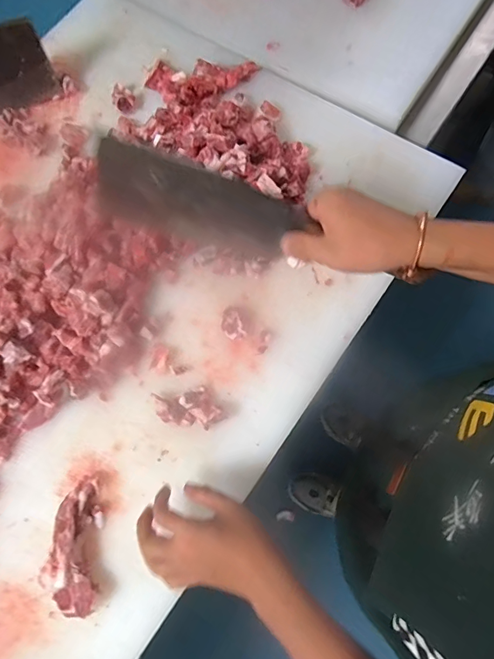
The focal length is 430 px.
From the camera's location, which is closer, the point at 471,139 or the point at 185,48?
the point at 185,48

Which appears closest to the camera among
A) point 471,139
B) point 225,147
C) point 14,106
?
point 225,147

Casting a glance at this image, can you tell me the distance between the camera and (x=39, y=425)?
58.0 cm

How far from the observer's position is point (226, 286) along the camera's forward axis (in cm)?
63.2

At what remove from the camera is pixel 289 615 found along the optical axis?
40.3 centimetres

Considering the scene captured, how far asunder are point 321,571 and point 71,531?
0.869m

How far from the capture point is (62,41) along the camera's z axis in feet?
2.501

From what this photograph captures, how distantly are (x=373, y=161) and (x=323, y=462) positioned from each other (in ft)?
2.892

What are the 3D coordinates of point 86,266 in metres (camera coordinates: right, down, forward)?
(-0.225, -0.089, 0.599)

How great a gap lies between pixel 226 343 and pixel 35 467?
0.992 feet

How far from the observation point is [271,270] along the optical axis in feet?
2.060

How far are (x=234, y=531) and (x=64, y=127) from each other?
665mm

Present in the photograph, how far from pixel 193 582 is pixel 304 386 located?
0.265 m

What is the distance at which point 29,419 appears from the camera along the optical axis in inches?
22.79

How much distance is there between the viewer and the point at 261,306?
2.034ft

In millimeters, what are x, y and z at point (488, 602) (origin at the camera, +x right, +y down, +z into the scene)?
(119, 134, 210)

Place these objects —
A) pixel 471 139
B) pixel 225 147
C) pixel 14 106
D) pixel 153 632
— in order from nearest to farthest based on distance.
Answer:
pixel 153 632, pixel 225 147, pixel 14 106, pixel 471 139

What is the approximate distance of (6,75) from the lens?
676 mm

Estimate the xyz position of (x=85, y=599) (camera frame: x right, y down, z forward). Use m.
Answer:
(-0.188, 0.315, 0.499)

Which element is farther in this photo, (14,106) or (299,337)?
(14,106)

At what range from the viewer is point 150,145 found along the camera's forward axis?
666 mm

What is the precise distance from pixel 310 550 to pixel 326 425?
13.61 inches

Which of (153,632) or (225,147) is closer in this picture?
(153,632)
